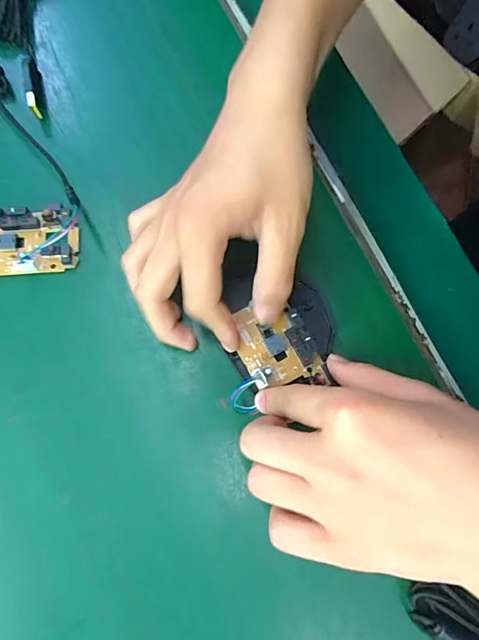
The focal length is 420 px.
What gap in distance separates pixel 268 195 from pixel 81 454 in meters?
0.211

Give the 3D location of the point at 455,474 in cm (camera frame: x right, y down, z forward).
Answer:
(8.5, 6.1, 16.3)

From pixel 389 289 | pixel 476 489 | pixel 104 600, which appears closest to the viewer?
pixel 476 489

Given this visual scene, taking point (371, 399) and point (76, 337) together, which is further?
point (76, 337)

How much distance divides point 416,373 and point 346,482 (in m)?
0.131

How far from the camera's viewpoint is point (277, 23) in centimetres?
23.2

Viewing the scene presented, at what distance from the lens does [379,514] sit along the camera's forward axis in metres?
0.170

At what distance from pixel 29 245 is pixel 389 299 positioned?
0.251m

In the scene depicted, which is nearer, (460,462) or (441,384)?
(460,462)

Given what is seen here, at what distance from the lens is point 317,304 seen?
0.282m

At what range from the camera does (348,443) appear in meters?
0.174

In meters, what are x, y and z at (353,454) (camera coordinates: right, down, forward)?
(0.048, 0.057, 0.173)

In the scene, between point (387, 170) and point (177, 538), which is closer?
point (177, 538)

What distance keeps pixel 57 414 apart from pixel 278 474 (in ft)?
0.563

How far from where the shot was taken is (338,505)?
176mm

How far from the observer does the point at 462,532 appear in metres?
0.161

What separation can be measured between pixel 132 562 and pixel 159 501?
0.041 m

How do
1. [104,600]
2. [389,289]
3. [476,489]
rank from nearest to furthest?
[476,489]
[104,600]
[389,289]

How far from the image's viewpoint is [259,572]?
25.4 centimetres

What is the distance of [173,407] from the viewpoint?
0.300 meters

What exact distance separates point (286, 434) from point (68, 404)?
0.170 meters

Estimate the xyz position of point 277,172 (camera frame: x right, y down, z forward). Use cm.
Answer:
(1.9, -7.5, 22.0)

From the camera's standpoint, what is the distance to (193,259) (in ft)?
0.730
